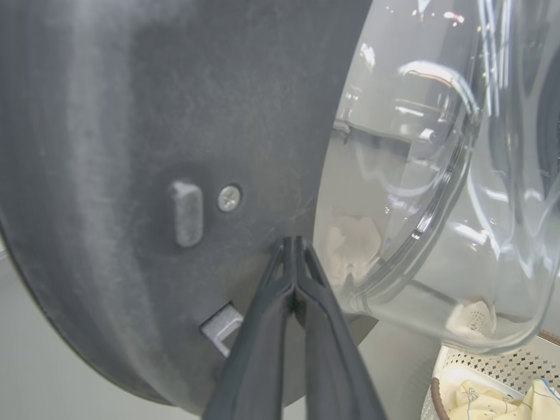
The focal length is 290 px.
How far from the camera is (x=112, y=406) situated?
1.503ft

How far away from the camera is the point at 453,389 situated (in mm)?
439

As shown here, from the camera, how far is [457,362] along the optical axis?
18.81 inches

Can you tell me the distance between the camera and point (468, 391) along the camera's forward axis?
0.427 m

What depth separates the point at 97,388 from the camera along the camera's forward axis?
18.92 inches

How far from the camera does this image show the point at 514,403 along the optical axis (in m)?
0.391
